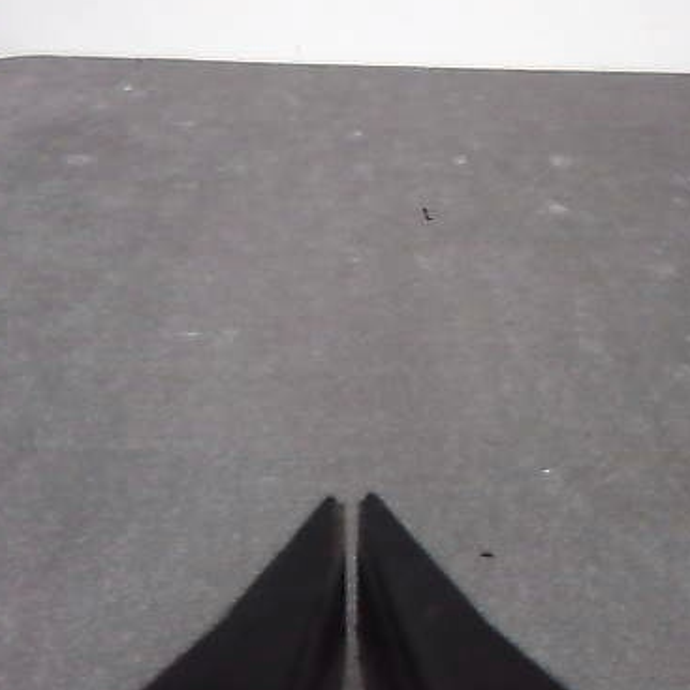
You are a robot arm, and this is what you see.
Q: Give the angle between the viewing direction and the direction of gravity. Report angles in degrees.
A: ~55 deg
